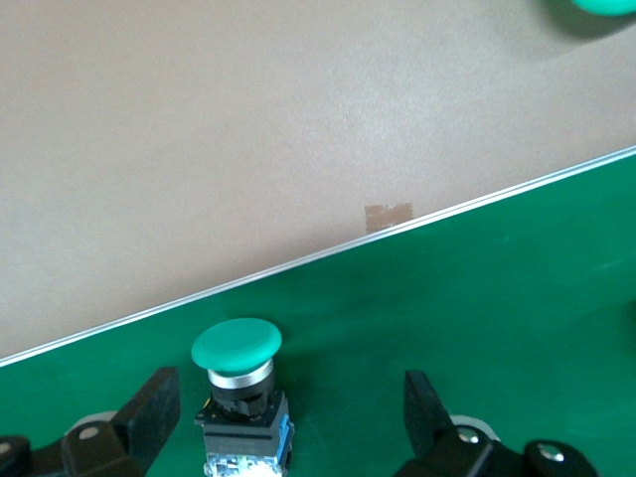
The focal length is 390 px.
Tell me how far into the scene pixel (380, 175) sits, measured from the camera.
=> 24.0cm.
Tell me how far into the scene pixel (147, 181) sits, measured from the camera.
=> 26.1cm.
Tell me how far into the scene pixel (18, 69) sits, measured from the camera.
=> 26.2cm.
